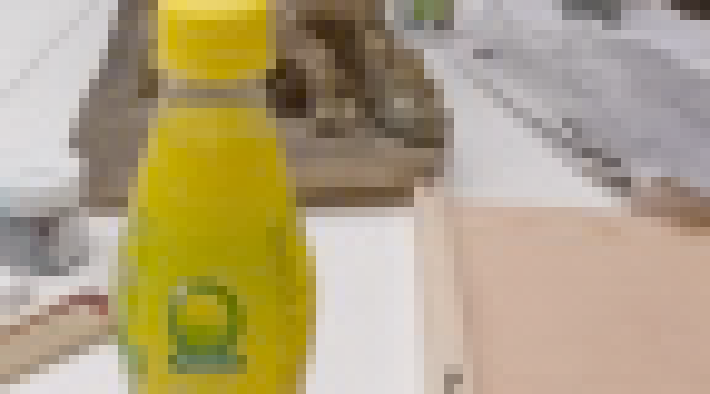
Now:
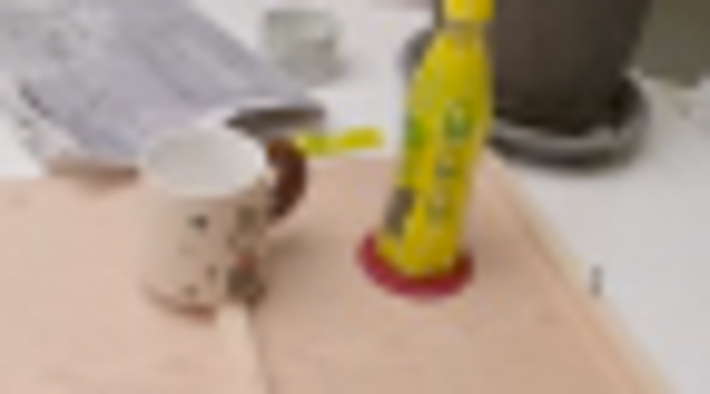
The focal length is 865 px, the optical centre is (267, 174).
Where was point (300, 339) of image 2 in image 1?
out of view
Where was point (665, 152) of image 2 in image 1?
out of view
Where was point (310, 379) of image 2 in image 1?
out of view
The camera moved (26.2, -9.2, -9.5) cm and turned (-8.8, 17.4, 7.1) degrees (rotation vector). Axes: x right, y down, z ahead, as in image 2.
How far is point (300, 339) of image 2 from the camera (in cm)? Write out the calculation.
Same point in image 1: out of view, so can't triangulate
Depth by eye ≈ 59.5 cm
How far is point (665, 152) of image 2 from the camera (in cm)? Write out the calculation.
Same point in image 1: out of view, so can't triangulate
Depth by eye ≈ 85.2 cm
